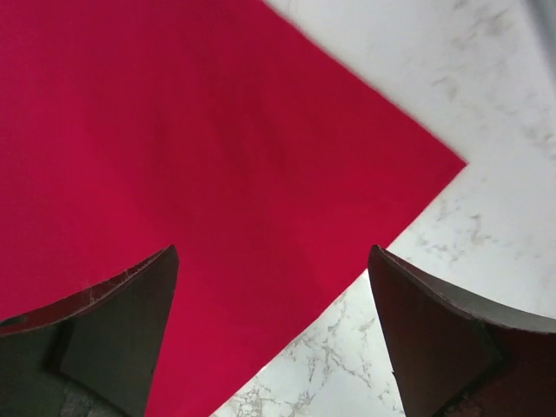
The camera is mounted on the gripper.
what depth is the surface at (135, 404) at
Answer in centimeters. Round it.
11 centimeters.
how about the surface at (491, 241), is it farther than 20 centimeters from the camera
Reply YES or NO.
YES.
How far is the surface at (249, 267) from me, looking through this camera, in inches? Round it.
11 inches.
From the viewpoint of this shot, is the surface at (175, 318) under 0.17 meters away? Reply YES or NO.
NO.
